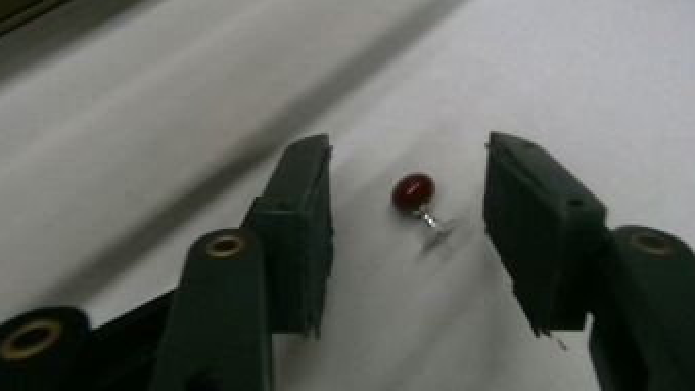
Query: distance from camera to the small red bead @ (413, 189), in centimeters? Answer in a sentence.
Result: In camera coordinates, the small red bead @ (413, 189) has a depth of 11.1 cm.
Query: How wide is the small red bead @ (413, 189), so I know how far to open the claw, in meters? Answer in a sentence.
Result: The width of the small red bead @ (413, 189) is 0.011 m.
